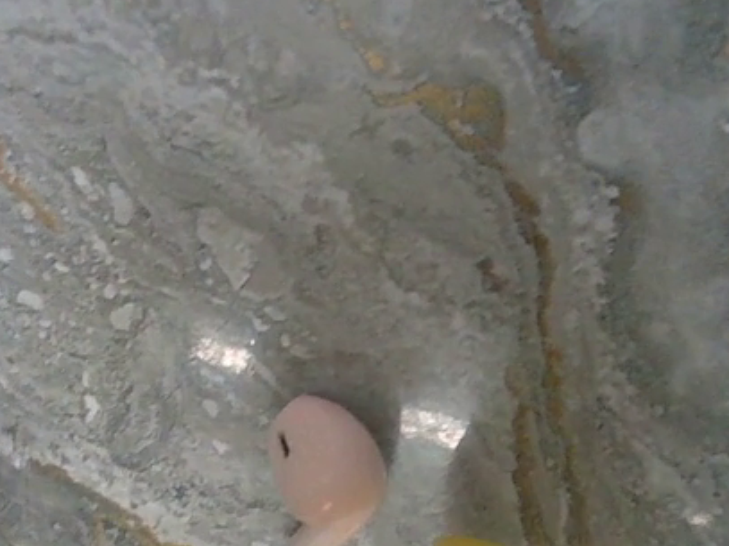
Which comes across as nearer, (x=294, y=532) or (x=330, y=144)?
(x=330, y=144)

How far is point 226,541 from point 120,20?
0.079 m

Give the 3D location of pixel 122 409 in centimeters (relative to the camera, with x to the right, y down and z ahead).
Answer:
(-3.8, 2.1, 10.5)

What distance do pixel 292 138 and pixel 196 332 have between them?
0.031 meters

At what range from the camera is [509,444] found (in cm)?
9.2

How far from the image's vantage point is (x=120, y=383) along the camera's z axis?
103mm

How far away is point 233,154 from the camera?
0.085 metres

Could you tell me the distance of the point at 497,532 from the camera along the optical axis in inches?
3.84

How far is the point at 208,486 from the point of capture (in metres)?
0.107

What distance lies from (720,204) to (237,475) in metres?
0.074

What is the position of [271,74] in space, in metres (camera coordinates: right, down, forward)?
(-0.011, -0.023, 0.080)

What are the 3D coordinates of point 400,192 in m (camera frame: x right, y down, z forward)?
(0.004, -0.009, 0.082)

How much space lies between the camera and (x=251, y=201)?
0.087 meters

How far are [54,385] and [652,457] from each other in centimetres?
8.7

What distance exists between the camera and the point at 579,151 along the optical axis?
7.6 centimetres

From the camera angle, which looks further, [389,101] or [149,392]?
[149,392]

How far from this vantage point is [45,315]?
10.2 centimetres

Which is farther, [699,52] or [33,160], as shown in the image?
[33,160]

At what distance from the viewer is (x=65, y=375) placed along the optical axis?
0.105 meters
